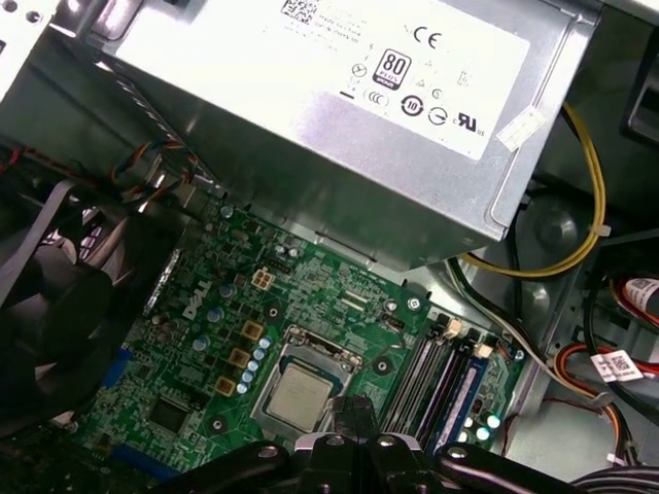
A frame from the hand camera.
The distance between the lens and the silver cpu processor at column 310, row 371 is twenty-five centimetres.
